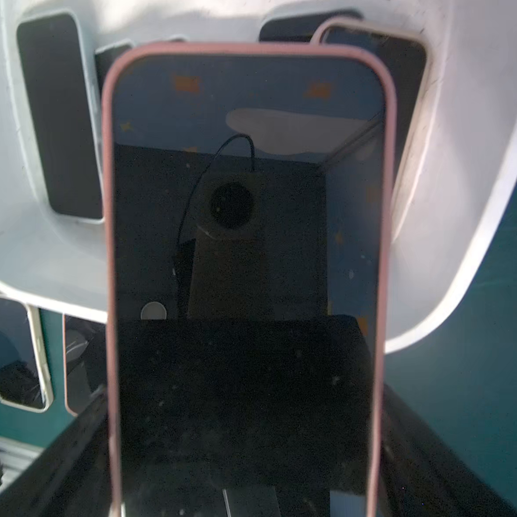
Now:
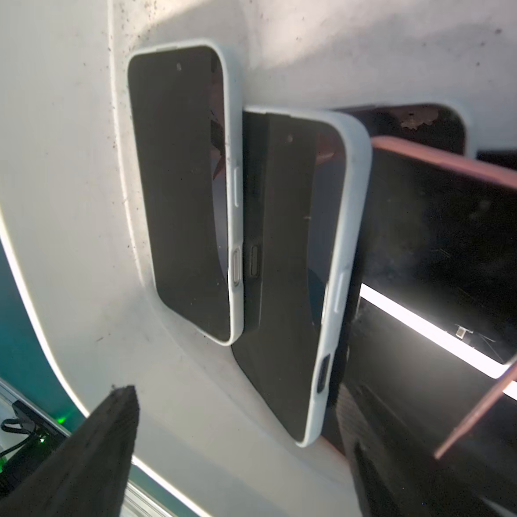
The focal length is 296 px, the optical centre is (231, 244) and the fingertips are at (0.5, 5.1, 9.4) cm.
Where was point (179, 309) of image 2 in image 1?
[65, 211]
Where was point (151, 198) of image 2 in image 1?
[39, 128]
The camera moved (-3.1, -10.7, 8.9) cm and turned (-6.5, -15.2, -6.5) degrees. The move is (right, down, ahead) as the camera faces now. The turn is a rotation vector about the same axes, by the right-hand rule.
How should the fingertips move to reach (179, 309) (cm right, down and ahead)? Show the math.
Same point in image 1: (65, 211)
Lens distortion: small
Without the rotation = (65, 211) rotated by (6.5, 15.2, 6.5) degrees = (160, 168)
Shift in y = 168 - 309 = -141 px
Pixels from centre = 168 - 244 = -76 px
Depth = (focal length · move down - pixels from centre · move ahead) / shift = (296 · (-10.7) - (-76) · 8.9) / (-141) = (-3167.2 - (-676.4)) / (-141) = -2490.8 / (-141) = 17.7 cm
Right of the camera ≈ -3.1 cm
Down from the camera ≈ 3.7 cm
From the fingertips = (right, down, depth) - fingertips = (-3.1, 3.7, 17.7) - (0.5, 5.1, 9.4) = (-3.6, -1.4, 8.3) cm
Between the fingers? no
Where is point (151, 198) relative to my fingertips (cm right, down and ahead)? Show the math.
Same point in image 1: (39, 128)
Lens distortion: small, but non-square pixels can throw off triangulation
Estimated depth ≈ 16.4 cm
Right of the camera ≈ -4.5 cm
Down from the camera ≈ -2.4 cm
From the fingertips = (right, down, depth) - fingertips = (-4.5, -2.4, 16.4) - (0.5, 5.1, 9.4) = (-5.0, -7.5, 7.0) cm
Between the fingers? no
